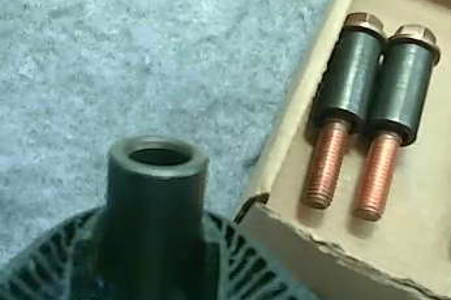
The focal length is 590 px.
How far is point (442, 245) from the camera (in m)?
0.198
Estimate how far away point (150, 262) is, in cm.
10.9
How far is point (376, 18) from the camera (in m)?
0.215
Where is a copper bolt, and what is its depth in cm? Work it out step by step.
Pixel: (327, 155)
Edges: (314, 208), (336, 120)
Span in the image = √((336 − 314)² + (208 − 120)²) = 91 px
Physical span ≈ 3.1 cm
Distance = focal length × physical span / span in the image = 590 × 3.1 / 91 = 20.1 cm
